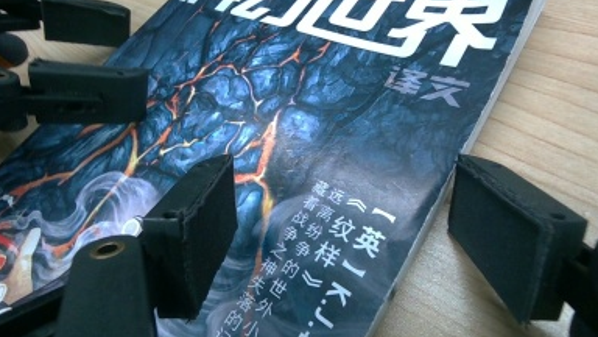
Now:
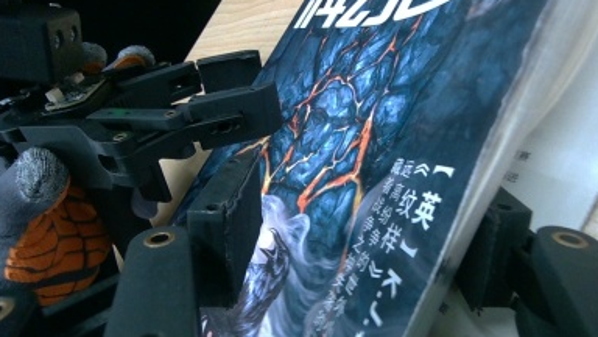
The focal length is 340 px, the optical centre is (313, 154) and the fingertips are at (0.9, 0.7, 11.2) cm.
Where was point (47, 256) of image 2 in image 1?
out of view
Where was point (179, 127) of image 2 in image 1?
[11, 95]
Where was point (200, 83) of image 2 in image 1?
[39, 19]
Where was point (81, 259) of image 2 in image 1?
out of view
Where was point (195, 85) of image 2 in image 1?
[31, 19]
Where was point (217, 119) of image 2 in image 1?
[67, 97]
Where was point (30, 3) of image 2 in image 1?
out of view
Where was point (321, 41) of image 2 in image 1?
[213, 23]
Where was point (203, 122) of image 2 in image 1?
[46, 96]
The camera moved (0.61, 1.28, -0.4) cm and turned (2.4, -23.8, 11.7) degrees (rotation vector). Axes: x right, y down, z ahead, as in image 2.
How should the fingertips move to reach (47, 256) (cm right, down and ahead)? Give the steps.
Match in image 1: out of view, so can't triangulate
Estimated depth ≈ 17.3 cm
Right of the camera ≈ -13.7 cm
Down from the camera ≈ 5.3 cm
Offset = (right, down, depth) - fingertips = (-13.7, 5.3, 17.3) - (0.9, 0.7, 11.2) = (-14.6, 4.6, 6.1) cm
Between the fingers? no
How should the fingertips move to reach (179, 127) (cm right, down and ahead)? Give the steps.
Match in image 1: (11, 95)
Lens distortion: small
With the camera's turn undone = (11, 95) rotated by (-2.4, 23.8, -11.7) degrees = (201, 157)
Parallax in y = 157 - 127 = 30 px
Pixels from centre = 157 - 154 = 3 px
Depth = (focal length × move down - pixels from centre × move ahead) / parallax = (340 × 1.28 - 3 × (-0.4)) / 30 = (435.2 - (-1.2)) / 30 = 436.4 / 30 = 14.5 cm
Right of the camera = (x - centre x) × depth / focal length = (179 - 313) × 14.5 / 340 = -5.7 cm
Down from the camera = (y - centre y) × depth / focal length = (127 - 154) × 14.5 / 340 = -1.2 cm
Offset = (right, down, depth) - fingertips = (-5.7, -1.2, 14.5) - (0.9, 0.7, 11.2) = (-6.6, -1.9, 3.3) cm
Between the fingers? no
